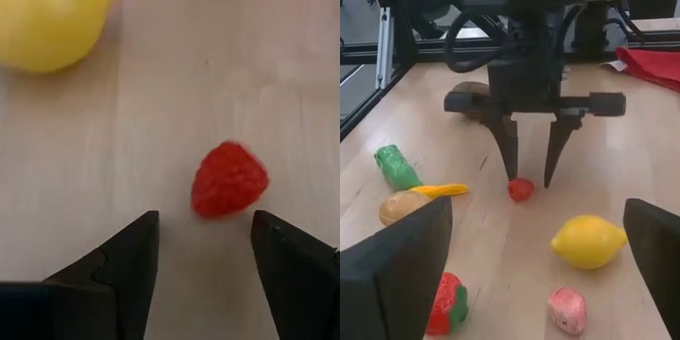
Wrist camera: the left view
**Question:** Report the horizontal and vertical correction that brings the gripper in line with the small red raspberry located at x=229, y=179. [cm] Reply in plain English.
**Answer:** Go 0.6 centimeters right and 2.0 centimeters up.

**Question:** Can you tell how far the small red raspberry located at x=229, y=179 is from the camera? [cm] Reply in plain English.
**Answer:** The depth is 9.8 centimeters.

